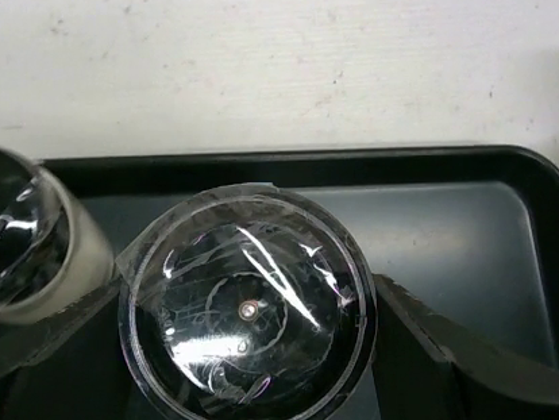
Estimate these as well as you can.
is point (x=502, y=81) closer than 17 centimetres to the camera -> Nope
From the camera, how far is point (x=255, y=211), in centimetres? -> Approx. 13.1 centimetres
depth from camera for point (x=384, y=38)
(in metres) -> Approx. 0.343 metres
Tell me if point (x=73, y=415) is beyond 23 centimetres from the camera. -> Nope
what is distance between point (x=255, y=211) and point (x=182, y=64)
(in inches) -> Approx. 8.4 inches
